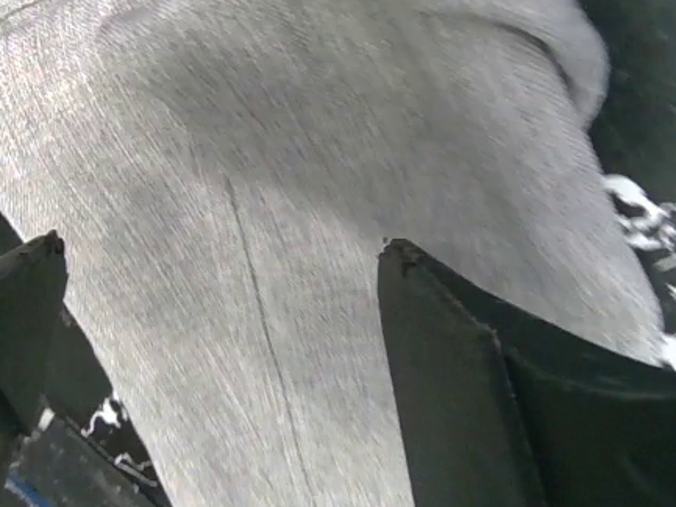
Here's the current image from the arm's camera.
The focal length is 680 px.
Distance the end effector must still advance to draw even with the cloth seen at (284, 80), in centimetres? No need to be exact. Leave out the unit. 3
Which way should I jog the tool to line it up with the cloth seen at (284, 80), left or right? right
